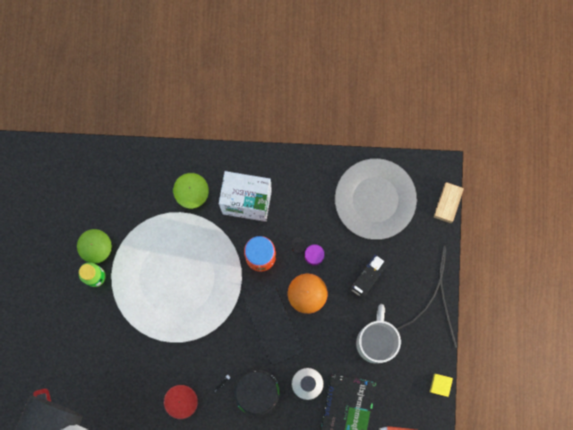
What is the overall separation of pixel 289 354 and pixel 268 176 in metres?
0.371

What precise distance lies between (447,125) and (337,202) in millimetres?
817

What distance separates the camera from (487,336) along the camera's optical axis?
3.346 meters

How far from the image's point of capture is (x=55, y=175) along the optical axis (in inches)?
106.94

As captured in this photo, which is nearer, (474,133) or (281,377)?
(281,377)

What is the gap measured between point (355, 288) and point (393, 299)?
4.81 inches

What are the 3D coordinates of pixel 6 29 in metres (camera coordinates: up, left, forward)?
(0.493, 0.743, 3.452)

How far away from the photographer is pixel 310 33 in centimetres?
345.0

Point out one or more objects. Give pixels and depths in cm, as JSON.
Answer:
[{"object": "plate", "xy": [375, 199], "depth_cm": 270.5}]

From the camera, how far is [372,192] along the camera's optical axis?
106.58 inches

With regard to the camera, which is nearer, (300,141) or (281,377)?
(281,377)

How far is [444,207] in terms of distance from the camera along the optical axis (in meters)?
2.677

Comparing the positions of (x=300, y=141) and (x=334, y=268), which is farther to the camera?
(x=300, y=141)

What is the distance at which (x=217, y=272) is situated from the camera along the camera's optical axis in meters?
2.684

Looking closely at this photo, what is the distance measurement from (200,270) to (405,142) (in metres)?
0.926

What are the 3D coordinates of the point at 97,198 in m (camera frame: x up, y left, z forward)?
(0.035, 0.395, 2.710)

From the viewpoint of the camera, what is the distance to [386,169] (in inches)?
106.54

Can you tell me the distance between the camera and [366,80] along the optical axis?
11.266 feet
